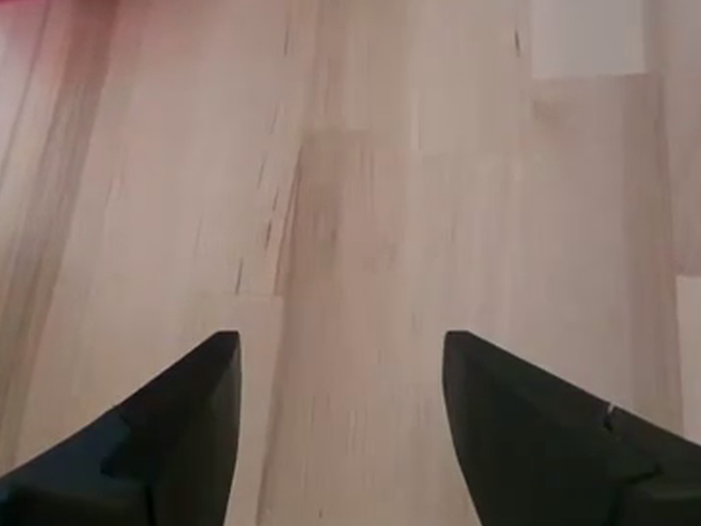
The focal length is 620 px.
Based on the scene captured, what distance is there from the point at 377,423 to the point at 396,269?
5.9cm

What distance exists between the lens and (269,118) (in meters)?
0.280

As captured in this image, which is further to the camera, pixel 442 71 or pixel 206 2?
pixel 206 2

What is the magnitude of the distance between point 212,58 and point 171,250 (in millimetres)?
99

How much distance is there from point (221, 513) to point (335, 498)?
14.9 cm

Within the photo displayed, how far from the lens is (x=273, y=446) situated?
238mm

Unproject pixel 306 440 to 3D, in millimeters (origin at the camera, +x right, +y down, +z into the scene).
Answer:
(-17, 67, 236)

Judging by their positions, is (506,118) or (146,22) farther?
(146,22)

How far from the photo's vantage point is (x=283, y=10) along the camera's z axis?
297 mm

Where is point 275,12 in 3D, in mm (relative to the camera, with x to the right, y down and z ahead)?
(-37, -122, 298)

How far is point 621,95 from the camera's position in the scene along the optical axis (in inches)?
9.85

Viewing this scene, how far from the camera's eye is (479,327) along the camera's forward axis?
9.26 inches

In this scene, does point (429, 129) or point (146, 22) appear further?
point (146, 22)

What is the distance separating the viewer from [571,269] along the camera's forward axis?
235 mm

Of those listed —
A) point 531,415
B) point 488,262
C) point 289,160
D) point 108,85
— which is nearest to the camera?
point 531,415

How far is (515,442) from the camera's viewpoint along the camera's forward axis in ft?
0.267

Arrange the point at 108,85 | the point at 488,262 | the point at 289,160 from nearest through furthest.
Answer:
the point at 488,262 → the point at 289,160 → the point at 108,85

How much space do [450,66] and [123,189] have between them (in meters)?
0.159

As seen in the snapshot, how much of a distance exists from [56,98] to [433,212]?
208 mm

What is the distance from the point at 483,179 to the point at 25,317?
0.214 metres

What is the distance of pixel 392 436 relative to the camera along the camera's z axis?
23.0 cm

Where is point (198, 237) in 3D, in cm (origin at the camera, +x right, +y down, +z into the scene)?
(-6.8, -1.2, 27.1)

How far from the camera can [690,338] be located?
0.723 ft
